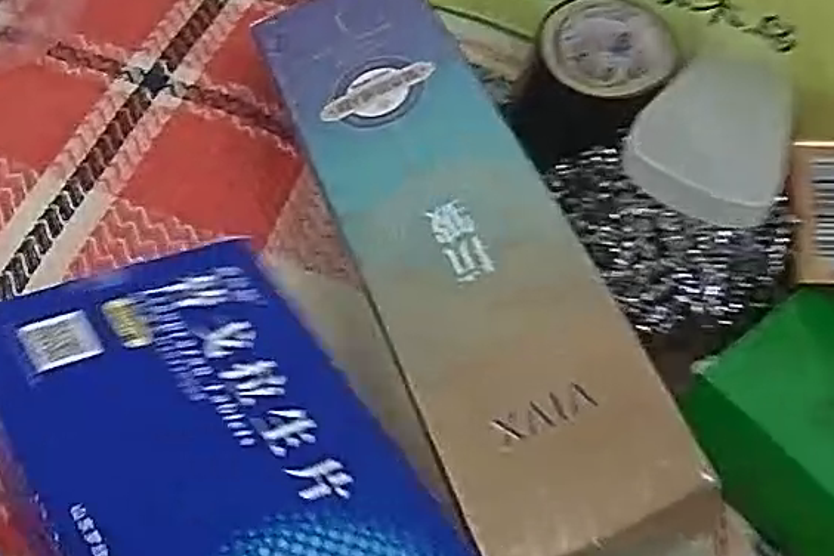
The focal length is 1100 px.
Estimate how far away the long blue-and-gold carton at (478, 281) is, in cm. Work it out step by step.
Actual size: about 3.7 cm
Edges: (383, 331), (572, 233)
Size in pixels = sqrt((572 - 383)^2 + (331 - 233)^2) = 213 px
Distance from the camera = focal length * actual size / size in pixels = 1100 * 3.7 / 213 = 19.1 cm
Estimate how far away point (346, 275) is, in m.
0.224
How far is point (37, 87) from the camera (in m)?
0.244
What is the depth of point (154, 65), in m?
0.256
